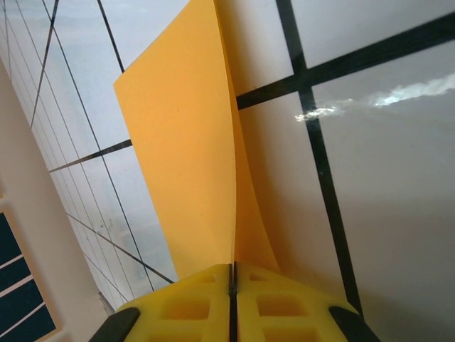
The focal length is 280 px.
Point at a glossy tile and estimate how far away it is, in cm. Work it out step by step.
Position in the image: (124, 167)
Endpoints: (118, 151), (160, 272)
Span in pixels = sqrt((160 - 118)**2 + (272 - 151)**2) = 128 px
Actual span ~ 9.4 cm
Distance from the camera = focal length * actual span / span in pixels = 280 * 9.4 / 128 = 20.6 cm
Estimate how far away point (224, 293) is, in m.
0.07
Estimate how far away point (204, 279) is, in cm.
7.8
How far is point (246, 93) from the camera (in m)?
0.08
